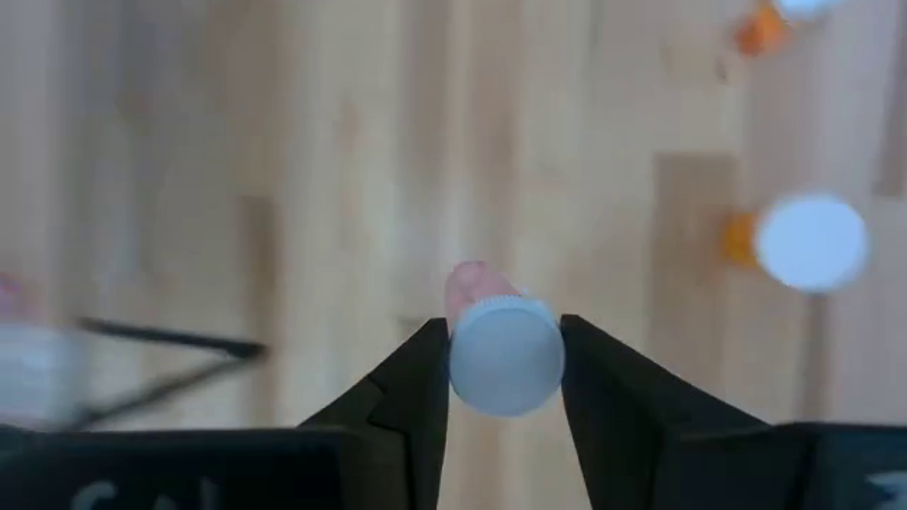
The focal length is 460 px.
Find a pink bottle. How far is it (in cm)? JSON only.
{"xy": [496, 347], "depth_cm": 9.8}
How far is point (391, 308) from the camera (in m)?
0.331
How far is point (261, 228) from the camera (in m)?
0.350
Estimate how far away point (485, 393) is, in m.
0.100
